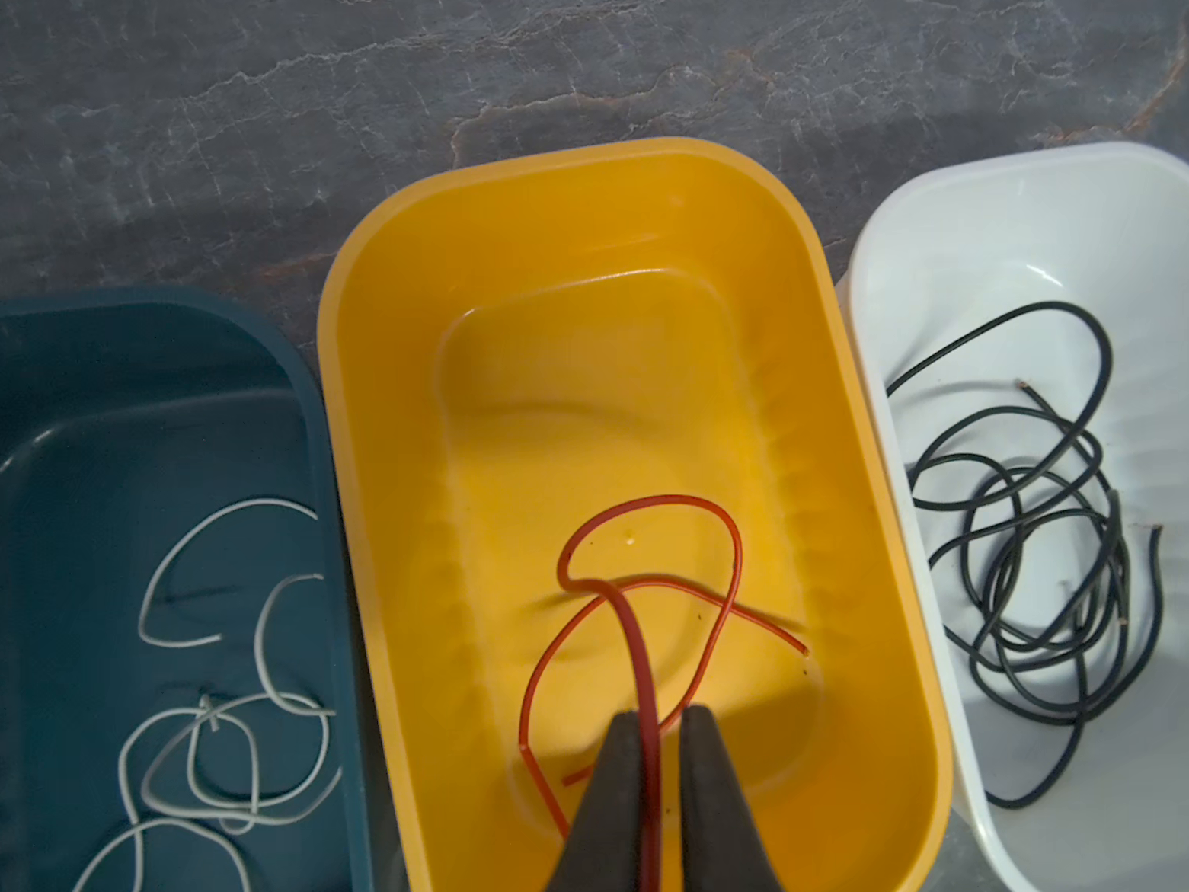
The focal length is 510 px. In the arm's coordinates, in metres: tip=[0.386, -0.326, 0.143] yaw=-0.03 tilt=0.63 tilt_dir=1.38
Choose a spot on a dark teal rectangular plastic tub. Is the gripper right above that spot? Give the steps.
Dark teal rectangular plastic tub: pixel (105, 414)
Where the gripper would land: (610, 630)
Error right in the picture ≈ -0.196 m
Error up in the picture ≈ 0.080 m
Picture right, in the arm's axes = (cos(yaw), sin(yaw)) = (cos(-0.03), sin(-0.03)) = (1.000, -0.030)
Picture up, in the arm's axes = (-sin(yaw), cos(yaw)) = (0.030, 1.000)
Move = error right * picture right + error up * picture up = -0.196 * (1.000, -0.030) + 0.080 * (0.030, 1.000) = (-0.194, 0.086) m
Target = tip + move = (0.386, -0.326) + (-0.194, 0.086) = (0.192, -0.240) m
Length of the move = sqrt((-0.194)^2 + 0.086^2) = 0.212 m
Lined up (within 0.02 m)? 0.212 >= 0.02, so no
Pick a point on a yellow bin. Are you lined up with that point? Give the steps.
Yellow bin: pixel (583, 331)
Where the gripper would land: (610, 630)
Error right in the picture ≈ -0.014 m
Error up in the picture ≈ 0.119 m
Picture right, in the arm's axes = (cos(yaw), sin(yaw)) = (cos(-0.03), sin(-0.03)) = (1.000, -0.030)
Picture up, in the arm's axes = (-sin(yaw), cos(yaw)) = (0.030, 1.000)
Move = error right * picture right + error up * picture up = -0.014 * (1.000, -0.030) + 0.119 * (0.030, 1.000) = (-0.010, 0.119) m
Target = tip + move = (0.386, -0.326) + (-0.010, 0.119) = (0.376, -0.207) m
Length of the move = sqrt((-0.010)^2 + 0.119^2) = 0.119 m
Lined up (within 0.02 m)? 0.119 >= 0.02, so no
